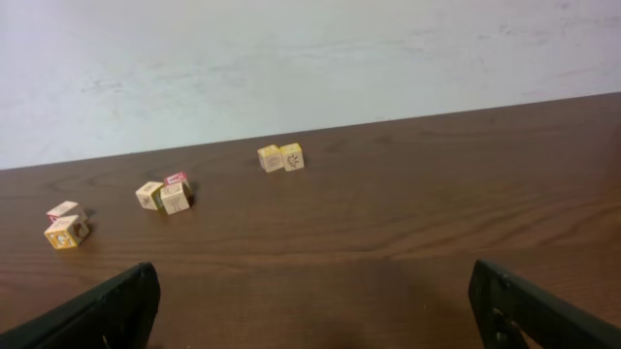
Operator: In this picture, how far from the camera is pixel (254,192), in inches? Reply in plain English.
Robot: Depth: 17.6in.
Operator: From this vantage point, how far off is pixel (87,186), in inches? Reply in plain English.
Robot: Its depth is about 21.3in.
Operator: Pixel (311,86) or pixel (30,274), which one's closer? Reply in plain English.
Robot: The nearer one is pixel (30,274).
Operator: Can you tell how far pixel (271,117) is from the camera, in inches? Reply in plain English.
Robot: It's roughly 23.4in from the lens.
